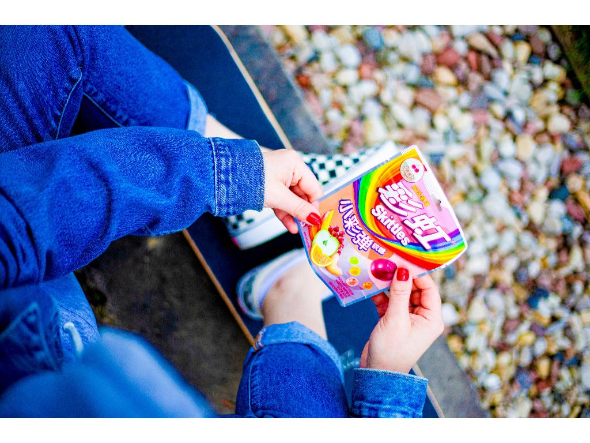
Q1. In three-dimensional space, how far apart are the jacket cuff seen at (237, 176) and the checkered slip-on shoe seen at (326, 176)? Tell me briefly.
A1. 10.1 inches or so.

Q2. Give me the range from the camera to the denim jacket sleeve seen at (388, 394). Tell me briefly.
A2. Close to 25.6 inches.

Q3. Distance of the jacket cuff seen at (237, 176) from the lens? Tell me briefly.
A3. It's roughly 24.2 inches from the lens.

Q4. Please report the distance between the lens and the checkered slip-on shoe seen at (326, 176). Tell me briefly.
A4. 33.3 inches, roughly.

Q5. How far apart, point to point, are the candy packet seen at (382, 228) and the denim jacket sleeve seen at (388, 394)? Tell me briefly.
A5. Estimated: 7.5 inches.

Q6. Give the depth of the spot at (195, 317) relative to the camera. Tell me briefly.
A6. It's roughly 35.9 inches from the lens.

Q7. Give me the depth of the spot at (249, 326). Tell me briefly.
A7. The depth is 34.9 inches.

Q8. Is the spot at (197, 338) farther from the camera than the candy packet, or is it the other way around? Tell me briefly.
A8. I'd go with the spot at (197, 338).

